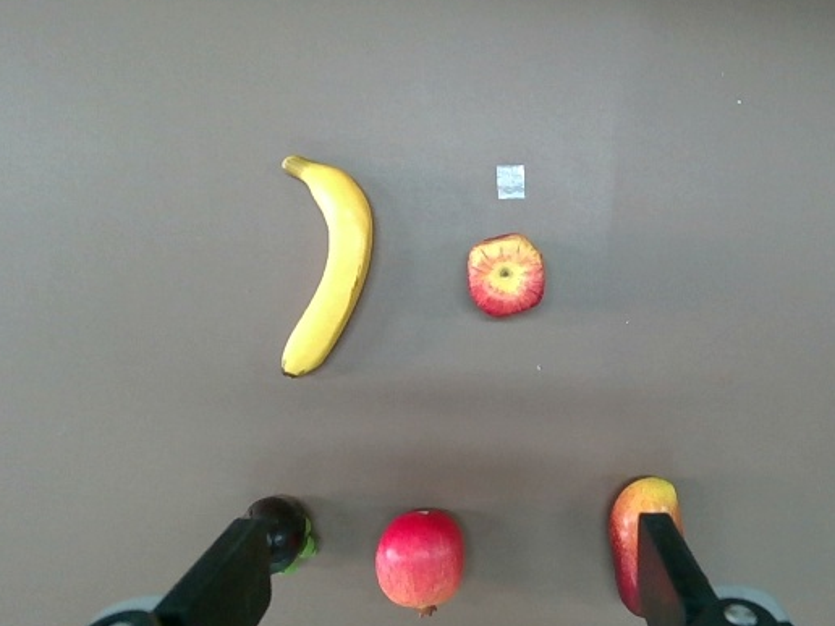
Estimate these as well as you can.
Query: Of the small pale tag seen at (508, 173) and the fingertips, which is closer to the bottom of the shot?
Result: The fingertips.
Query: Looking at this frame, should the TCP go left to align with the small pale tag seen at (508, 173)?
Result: Nope.
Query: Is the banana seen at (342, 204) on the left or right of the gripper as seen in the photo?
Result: Left.
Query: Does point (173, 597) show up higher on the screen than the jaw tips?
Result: Nope.
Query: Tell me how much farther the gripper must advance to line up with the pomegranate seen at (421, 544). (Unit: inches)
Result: 13.2 in.
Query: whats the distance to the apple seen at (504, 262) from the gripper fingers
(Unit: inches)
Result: 13.8 in.
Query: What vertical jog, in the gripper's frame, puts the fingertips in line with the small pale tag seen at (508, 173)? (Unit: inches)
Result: 5.2 in up.
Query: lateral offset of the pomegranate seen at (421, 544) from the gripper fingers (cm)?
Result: 5.2 cm to the left.
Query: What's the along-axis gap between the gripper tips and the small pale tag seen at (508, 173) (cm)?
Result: 40.7 cm.
